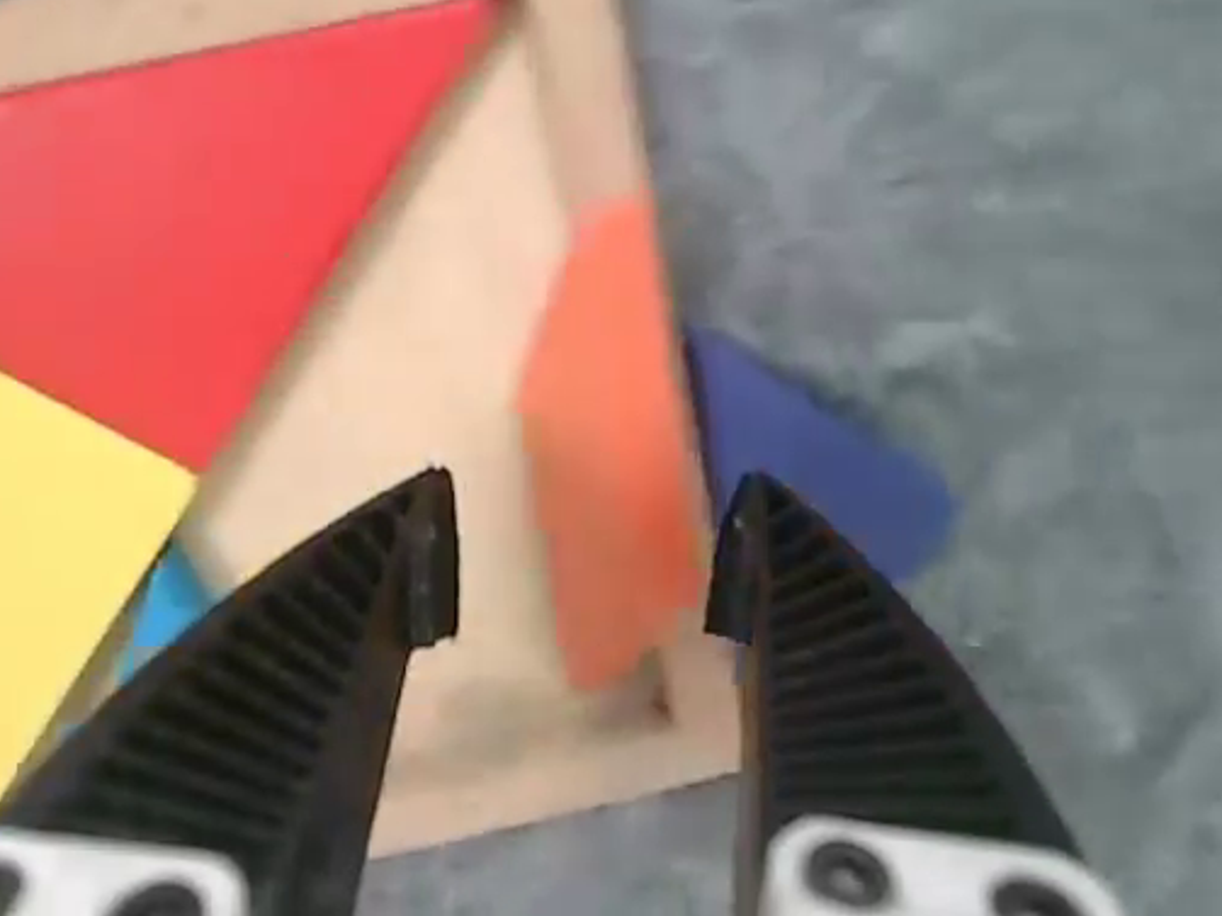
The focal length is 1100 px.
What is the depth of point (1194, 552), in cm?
17.4
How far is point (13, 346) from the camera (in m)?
0.140
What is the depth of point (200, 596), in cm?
15.4
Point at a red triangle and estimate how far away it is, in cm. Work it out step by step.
Position in the image: (125, 236)
Edge pixels: (110, 73), (191, 468)
Size in the image = sqrt((191 - 110)^2 + (468 - 73)^2) = 403 px
True size ≈ 5.1 cm
Depth = focal length * true size / size in the image = 1100 * 5.1 / 403 = 13.9 cm
